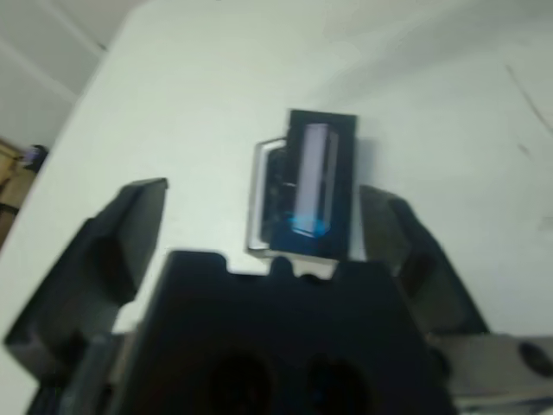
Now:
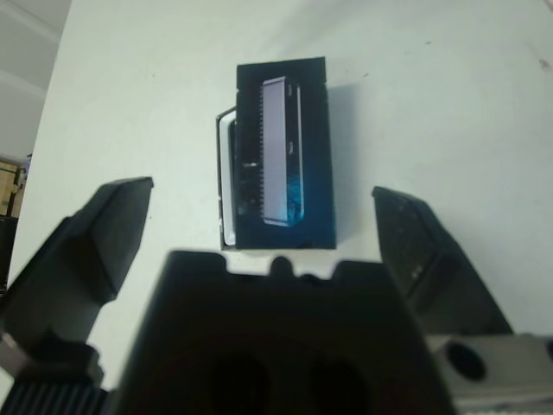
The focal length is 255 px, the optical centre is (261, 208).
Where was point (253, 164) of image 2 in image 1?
[292, 184]
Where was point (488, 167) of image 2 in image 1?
[474, 216]
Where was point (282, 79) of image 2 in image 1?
[325, 125]
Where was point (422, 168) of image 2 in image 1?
[423, 210]
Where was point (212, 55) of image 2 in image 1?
[257, 95]
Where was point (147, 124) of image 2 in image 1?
[186, 139]
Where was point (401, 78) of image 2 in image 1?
[413, 141]
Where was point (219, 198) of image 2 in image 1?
[249, 208]
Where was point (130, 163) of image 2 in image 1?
[163, 169]
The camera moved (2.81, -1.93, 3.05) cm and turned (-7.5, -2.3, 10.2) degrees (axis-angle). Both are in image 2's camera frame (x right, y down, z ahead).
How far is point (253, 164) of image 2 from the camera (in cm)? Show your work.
Same point in image 1: (292, 184)
Lens distortion: small
Corrected for the turn = (292, 184) rotated by (7.5, 2.3, -10.2) degrees = (295, 143)
Disparity in x = 295 − 253 = 42 px
Pixels from centre = 295 − 261 = 34 px
Depth = (focal length × move right − pixels from centre × move ahead) / disparity = (255 × 2.81 − 34 × 3.05) / 42 = (716.55 − 103.7) / 42 = 612.85 / 42 = 14.6 cm
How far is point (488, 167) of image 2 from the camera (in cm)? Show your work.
Same point in image 1: (474, 216)
Lens distortion: small
Corrected for the turn = (474, 216) rotated by (7.5, 2.3, -10.2) degrees = (490, 142)
Disparity in y = 142 − 167 = -25 px
Pixels from centre = 142 − 208 = -66 px
Depth = (focal length × move down − pixels from centre × move ahead) / disparity = (255 × (-1.93) − (-66) × 3.05) / (-25) = (-492.15 − (-201.3)) / (-25) = -290.85 / (-25) = 11.6 cm
